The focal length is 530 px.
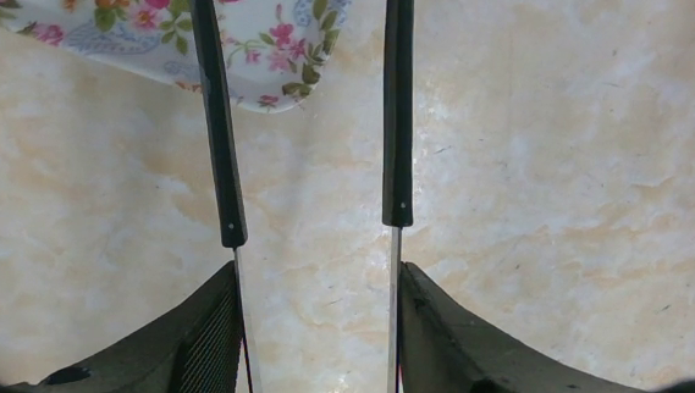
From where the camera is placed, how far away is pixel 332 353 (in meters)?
0.300

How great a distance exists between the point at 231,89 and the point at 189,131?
1.12 inches

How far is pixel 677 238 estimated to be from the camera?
33.1cm

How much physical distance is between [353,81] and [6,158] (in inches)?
6.13

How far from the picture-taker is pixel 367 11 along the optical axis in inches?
9.20

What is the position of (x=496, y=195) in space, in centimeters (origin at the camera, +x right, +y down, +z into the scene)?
(7.9, 0.0, 28.7)

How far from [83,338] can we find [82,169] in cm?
9.1

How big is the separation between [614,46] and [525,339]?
0.177 metres

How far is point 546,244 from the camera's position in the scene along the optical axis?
0.308 metres

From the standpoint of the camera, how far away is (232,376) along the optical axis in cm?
12.0

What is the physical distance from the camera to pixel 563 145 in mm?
285

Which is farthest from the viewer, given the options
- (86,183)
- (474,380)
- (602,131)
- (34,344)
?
(602,131)

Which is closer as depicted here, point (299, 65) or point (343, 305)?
point (299, 65)

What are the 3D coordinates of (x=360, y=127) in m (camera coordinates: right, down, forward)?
(0.006, -0.033, 0.253)

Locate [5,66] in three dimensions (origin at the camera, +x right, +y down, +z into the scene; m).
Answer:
(-0.139, -0.053, 0.206)

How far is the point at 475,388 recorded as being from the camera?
0.241 feet

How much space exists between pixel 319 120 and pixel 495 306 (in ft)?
0.520

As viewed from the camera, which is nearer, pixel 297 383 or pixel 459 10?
pixel 459 10

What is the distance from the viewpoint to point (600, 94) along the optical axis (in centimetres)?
27.9

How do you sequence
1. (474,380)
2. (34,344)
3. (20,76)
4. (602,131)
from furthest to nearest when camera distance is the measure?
(602,131) → (34,344) → (20,76) → (474,380)

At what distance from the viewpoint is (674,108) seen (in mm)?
294

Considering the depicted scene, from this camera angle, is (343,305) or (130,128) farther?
(343,305)
